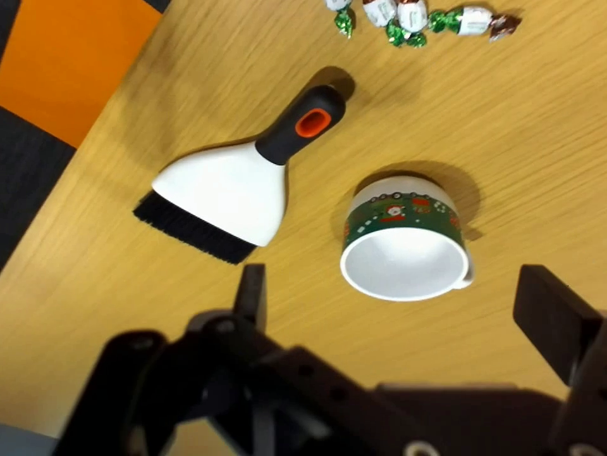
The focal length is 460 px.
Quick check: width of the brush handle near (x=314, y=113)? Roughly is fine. Side to side, the width of the brush handle near (x=314, y=113) is about 0.03 m.
